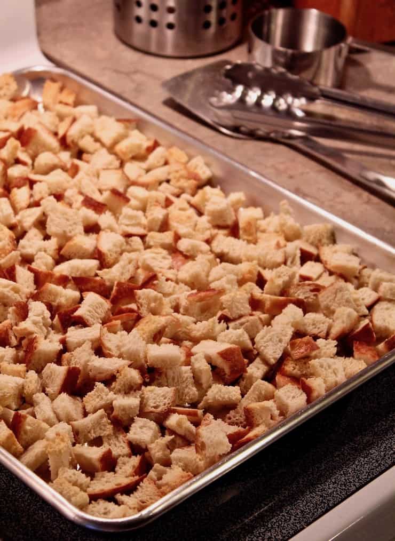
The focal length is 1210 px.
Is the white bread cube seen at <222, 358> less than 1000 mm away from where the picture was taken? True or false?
True.
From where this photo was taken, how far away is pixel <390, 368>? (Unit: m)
Pixel <390, 368> sits about 0.683 m away.
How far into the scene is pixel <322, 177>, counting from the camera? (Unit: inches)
Estimated at 33.6 in.
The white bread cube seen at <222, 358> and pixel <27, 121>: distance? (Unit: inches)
About 11.6 in, straight-line.
